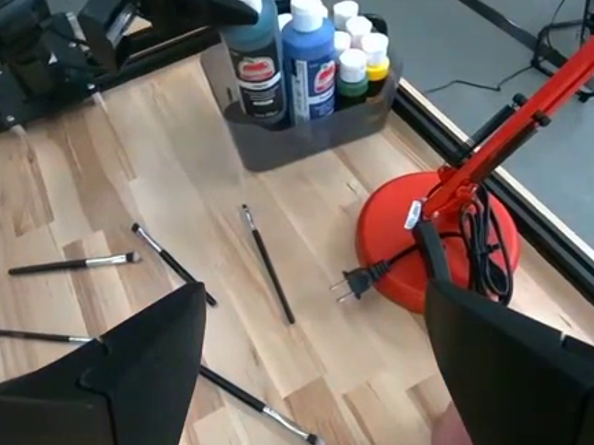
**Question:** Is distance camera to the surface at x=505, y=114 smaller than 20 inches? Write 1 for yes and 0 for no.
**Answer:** 1

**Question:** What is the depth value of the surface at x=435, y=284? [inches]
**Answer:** 4.1 inches

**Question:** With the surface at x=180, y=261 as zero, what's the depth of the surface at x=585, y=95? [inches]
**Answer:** 48.5 inches

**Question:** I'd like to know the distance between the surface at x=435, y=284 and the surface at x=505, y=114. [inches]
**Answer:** 11.3 inches

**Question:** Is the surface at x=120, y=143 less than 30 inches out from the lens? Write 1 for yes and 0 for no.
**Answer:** 1

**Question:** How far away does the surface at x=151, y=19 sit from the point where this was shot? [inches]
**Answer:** 12.7 inches

